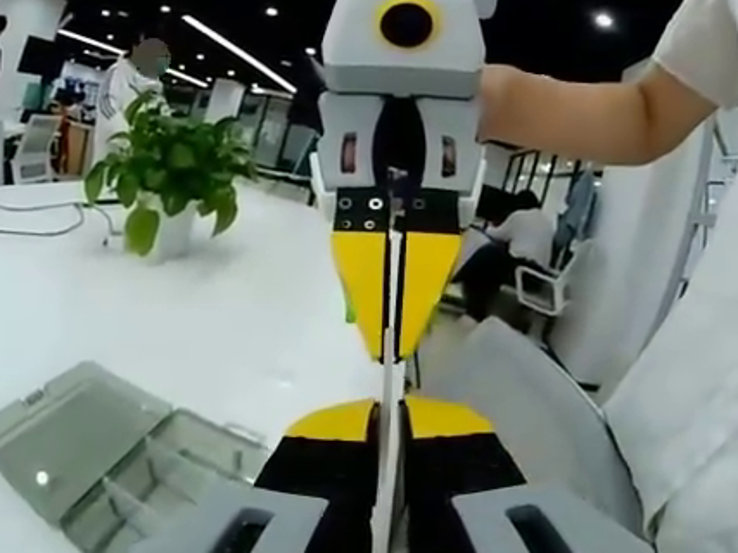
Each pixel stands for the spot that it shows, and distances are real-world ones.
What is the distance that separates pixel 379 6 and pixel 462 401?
1.152 feet

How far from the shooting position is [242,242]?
0.91 m

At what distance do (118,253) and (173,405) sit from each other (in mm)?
429

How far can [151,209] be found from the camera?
1.844ft

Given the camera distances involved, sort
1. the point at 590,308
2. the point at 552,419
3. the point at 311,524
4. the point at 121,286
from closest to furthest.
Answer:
the point at 311,524 → the point at 552,419 → the point at 121,286 → the point at 590,308

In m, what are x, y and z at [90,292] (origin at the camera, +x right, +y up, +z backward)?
(-0.416, -0.037, -0.429)

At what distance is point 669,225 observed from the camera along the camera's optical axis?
5.039ft

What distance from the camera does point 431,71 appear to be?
0.488ft

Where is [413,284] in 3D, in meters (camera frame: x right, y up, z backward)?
(0.016, -0.003, -0.127)

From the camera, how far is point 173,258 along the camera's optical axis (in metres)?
0.67

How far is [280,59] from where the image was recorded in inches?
181.17

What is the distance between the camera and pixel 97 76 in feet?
11.26

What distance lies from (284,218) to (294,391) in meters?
1.04

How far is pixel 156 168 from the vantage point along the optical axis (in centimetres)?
55.4

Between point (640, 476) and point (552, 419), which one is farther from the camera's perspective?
point (552, 419)

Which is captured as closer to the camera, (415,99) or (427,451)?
(427,451)

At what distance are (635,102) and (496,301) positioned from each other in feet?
8.60

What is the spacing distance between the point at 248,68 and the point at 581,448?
5.79 meters

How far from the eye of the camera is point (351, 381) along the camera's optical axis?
18.61 inches

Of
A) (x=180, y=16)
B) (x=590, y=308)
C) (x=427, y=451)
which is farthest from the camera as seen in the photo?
(x=180, y=16)

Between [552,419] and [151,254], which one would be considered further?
[151,254]

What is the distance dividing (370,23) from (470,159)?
0.07 metres

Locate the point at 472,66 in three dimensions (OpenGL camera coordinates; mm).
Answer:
(48, 98, -146)
